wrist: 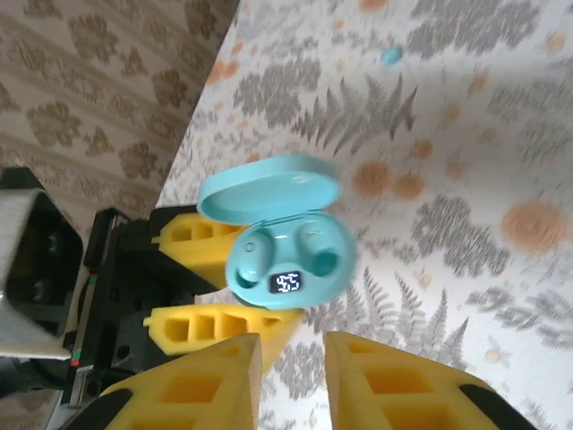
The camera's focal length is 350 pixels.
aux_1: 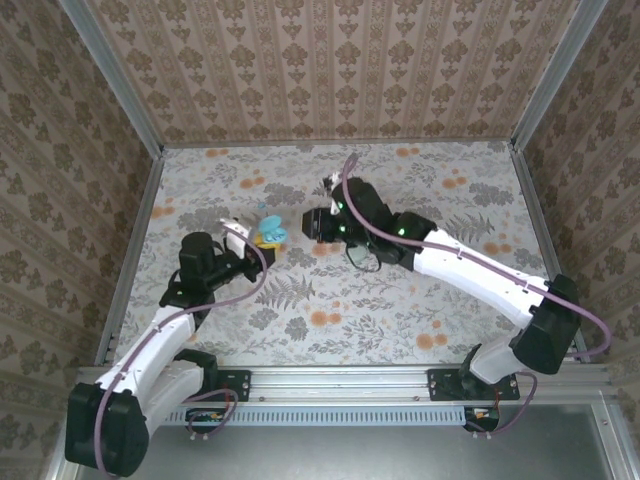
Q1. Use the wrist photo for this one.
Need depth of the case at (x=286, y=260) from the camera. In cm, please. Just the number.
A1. 14.9

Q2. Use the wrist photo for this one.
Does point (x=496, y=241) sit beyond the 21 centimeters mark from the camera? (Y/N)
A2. Y

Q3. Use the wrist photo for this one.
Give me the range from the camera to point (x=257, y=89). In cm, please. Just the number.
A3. 50.8

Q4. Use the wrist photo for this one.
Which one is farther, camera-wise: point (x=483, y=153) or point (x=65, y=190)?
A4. point (x=65, y=190)

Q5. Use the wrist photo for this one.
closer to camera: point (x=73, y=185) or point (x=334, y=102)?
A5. point (x=334, y=102)

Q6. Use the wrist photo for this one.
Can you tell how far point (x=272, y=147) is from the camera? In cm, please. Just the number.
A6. 45.7

